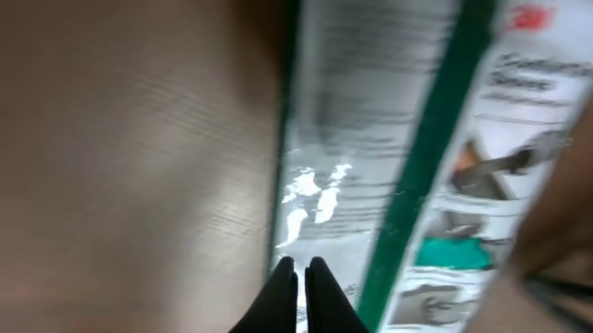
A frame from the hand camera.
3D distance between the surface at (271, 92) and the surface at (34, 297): 16.6 cm.
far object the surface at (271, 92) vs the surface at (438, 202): The surface at (438, 202).
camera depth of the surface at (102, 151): 12.5 cm.
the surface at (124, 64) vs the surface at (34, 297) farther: The surface at (34, 297).
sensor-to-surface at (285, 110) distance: 12.5 cm.
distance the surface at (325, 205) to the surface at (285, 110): 4.6 cm.
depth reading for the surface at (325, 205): 13.7 cm.
